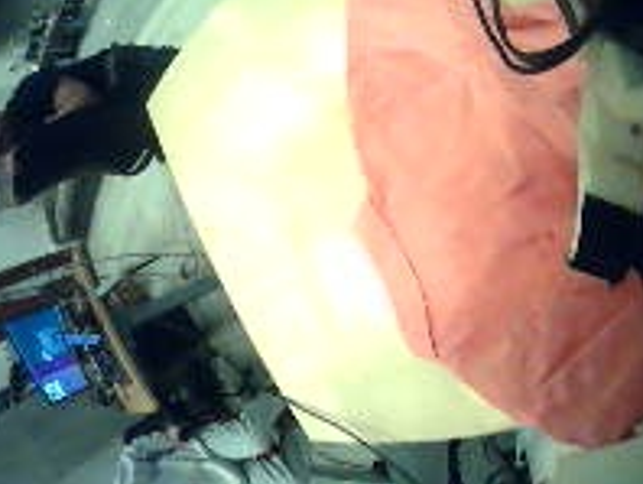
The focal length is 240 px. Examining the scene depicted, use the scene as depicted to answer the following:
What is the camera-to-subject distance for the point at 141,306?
86.7 cm

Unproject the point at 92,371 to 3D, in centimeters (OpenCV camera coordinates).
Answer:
(-175.7, 89.8, 118.1)

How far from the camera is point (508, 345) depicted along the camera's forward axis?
0.188 metres

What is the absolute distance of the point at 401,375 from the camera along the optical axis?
0.277 meters

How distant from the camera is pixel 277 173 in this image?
0.310 m

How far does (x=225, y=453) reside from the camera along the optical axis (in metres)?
0.795

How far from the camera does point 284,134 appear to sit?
0.296 m

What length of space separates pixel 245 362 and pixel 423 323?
67.70 inches

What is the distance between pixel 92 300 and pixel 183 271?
1048mm

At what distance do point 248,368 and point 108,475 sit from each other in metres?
1.517

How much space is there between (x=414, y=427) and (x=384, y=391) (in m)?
0.078

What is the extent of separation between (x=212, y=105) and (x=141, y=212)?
2.193 meters

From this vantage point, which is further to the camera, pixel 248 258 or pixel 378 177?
pixel 248 258

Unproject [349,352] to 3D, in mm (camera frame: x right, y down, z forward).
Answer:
(40, 149, 306)

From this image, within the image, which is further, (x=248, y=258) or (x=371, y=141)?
(x=248, y=258)

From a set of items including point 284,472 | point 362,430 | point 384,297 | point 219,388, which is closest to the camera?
point 384,297

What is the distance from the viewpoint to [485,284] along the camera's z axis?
19.9 cm

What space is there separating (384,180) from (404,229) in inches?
1.91

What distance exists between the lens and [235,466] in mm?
788

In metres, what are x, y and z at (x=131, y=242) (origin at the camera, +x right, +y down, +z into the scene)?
(-1.978, -0.091, 2.134)

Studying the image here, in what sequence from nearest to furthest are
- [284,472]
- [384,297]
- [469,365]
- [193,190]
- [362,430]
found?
[469,365], [384,297], [362,430], [193,190], [284,472]

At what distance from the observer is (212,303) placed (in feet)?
5.357
